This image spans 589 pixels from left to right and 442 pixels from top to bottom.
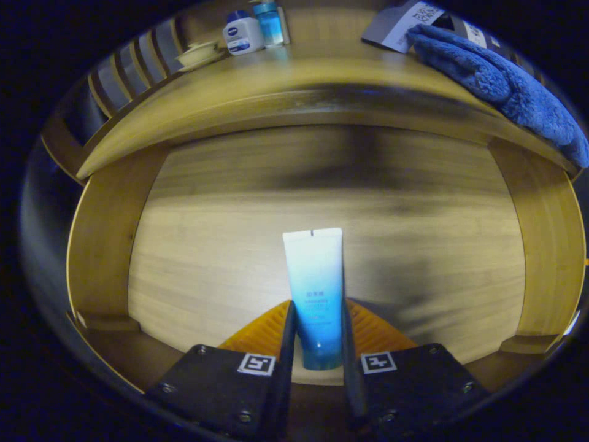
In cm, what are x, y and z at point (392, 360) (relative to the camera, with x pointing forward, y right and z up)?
(5.5, 3.7, -6.5)

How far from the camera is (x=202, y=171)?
229 millimetres

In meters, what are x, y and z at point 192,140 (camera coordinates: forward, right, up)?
(0.263, -0.165, 0.144)

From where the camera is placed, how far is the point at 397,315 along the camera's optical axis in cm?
13.4

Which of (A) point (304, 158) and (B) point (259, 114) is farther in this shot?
(A) point (304, 158)

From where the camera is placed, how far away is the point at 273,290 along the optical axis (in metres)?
0.16

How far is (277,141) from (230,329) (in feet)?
0.79

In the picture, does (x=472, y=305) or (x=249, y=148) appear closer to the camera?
(x=472, y=305)

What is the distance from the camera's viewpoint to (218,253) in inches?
7.10

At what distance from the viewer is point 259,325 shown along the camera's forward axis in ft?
0.35

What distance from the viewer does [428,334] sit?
0.12 m

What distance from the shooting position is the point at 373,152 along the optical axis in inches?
8.01

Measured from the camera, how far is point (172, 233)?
7.83 inches

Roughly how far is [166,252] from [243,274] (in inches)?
4.07

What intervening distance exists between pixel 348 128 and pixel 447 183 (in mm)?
143

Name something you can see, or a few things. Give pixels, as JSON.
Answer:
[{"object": "tube", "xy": [314, 276]}, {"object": "white bottle", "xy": [243, 34]}]

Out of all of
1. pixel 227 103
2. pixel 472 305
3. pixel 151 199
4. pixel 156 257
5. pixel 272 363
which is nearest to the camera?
pixel 272 363
